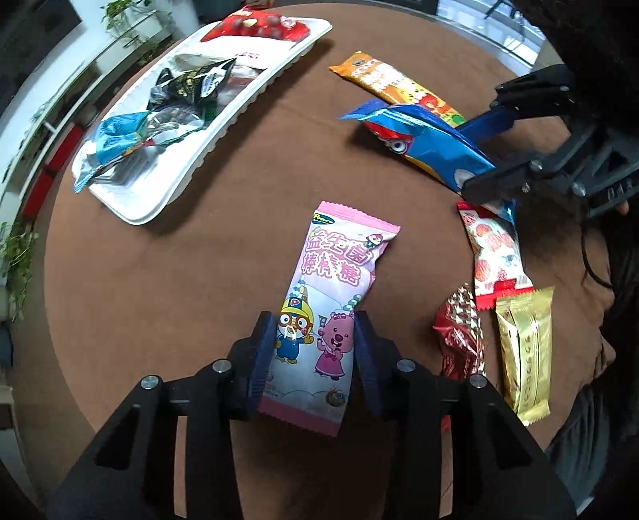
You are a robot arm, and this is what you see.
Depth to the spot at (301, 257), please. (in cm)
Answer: 12.9cm
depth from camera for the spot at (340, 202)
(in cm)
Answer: 14.0cm
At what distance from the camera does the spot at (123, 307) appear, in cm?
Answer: 12.9cm
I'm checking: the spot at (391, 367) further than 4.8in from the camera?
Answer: No
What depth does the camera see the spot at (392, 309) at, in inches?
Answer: 4.9in
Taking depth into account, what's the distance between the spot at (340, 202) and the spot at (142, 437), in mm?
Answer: 142mm
